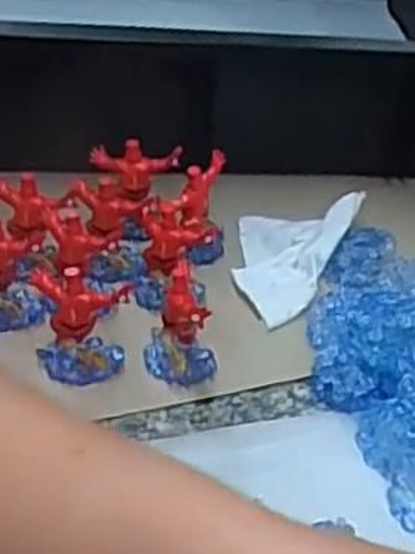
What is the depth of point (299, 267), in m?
0.47
